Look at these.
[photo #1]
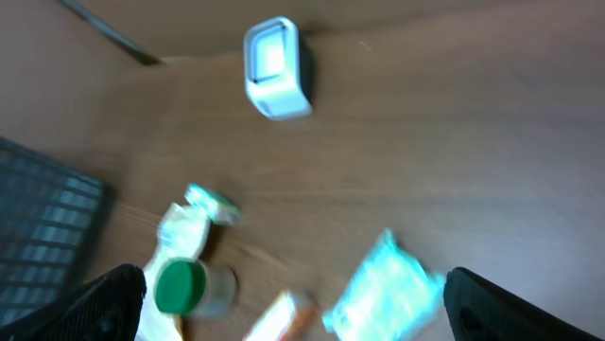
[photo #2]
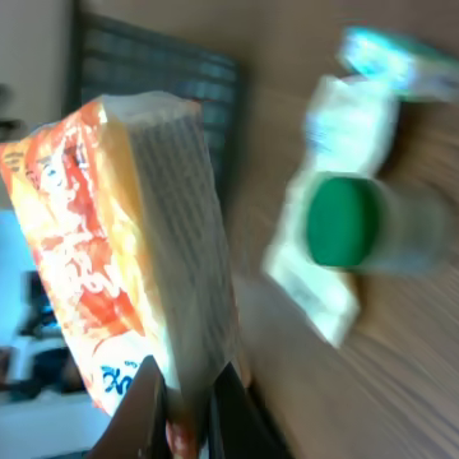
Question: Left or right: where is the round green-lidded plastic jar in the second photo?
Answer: Right

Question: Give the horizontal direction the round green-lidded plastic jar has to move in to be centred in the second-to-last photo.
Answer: Right

